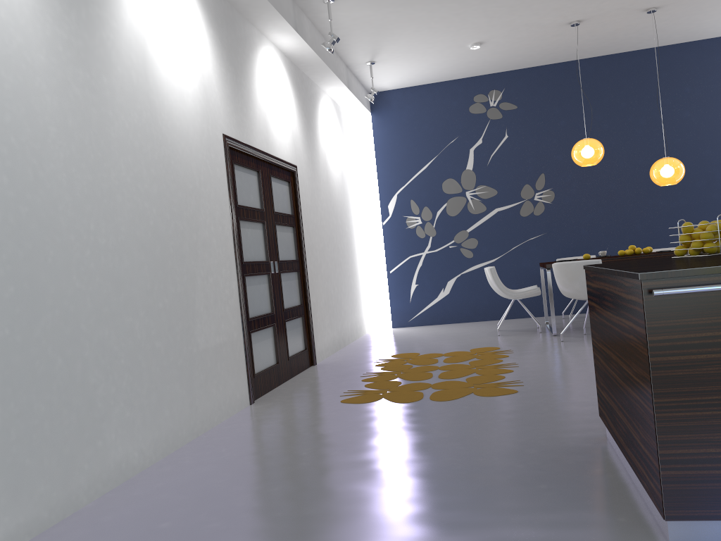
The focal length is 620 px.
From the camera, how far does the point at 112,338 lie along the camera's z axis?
3.15 metres

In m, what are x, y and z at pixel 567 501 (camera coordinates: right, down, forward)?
(0.78, 0.87, 2.36)

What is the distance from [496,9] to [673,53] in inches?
129

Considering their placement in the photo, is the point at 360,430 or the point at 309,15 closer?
the point at 360,430

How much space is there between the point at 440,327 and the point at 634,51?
457 centimetres

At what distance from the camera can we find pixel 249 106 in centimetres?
531

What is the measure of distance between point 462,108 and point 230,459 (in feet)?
22.6

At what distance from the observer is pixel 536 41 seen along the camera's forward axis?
770cm

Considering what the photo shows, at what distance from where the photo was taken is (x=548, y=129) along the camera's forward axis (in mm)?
8716

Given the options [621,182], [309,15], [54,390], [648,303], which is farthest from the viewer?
[621,182]

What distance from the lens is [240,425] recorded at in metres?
4.11

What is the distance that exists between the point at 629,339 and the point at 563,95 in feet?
23.8

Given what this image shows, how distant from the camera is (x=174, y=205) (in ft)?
12.8

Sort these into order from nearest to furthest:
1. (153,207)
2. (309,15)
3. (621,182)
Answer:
(153,207) → (309,15) → (621,182)

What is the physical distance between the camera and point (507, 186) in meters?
8.86

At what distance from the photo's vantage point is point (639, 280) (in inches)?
75.9

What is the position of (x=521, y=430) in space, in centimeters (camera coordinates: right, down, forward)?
(86, 86, 335)

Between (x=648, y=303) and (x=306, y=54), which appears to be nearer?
(x=648, y=303)

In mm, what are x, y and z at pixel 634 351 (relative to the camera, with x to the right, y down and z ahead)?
(928, 274, 2119)

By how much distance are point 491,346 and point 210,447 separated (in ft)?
12.0

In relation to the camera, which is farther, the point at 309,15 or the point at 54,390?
the point at 309,15

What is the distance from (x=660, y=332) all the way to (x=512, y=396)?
92.6 inches

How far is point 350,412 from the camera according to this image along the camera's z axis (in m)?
4.16
